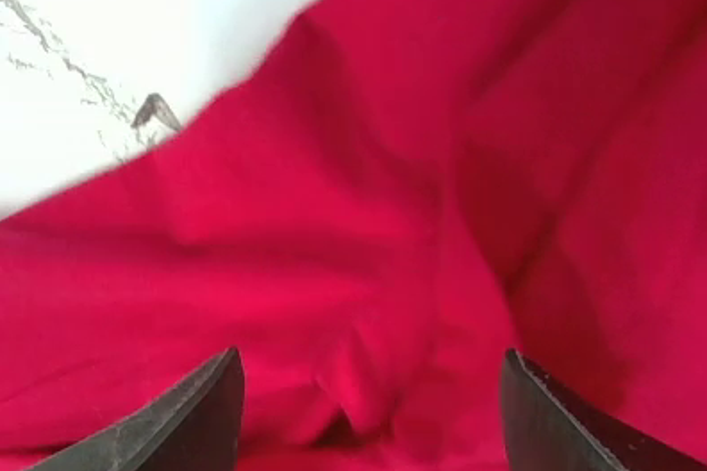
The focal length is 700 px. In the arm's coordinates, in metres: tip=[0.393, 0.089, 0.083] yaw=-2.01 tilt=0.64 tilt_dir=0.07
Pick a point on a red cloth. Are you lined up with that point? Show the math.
Red cloth: at (616, 125)
Going straight down, the gripper lands at: (443, 283)
Error right in the picture: about 0.044 m
Error up in the picture: about 0.047 m
Picture right, in the arm's axes = (cos(yaw), sin(yaw)) = (cos(-2.01), sin(-2.01)) = (-0.425, -0.905)
Picture up, in the arm's axes = (-sin(yaw), cos(yaw)) = (0.905, -0.425)
Move = error right * picture right + error up * picture up = 0.044 * (-0.425, -0.905) + 0.047 * (0.905, -0.425) = (0.024, -0.060) m
Target = tip + move = (0.393, 0.089) + (0.024, -0.060) = (0.417, 0.029) m
Length of the move = sqrt(0.024^2 + (-0.060)^2) = 0.065 m
Lined up (within 0.02 m)? 0.065 >= 0.02, so no
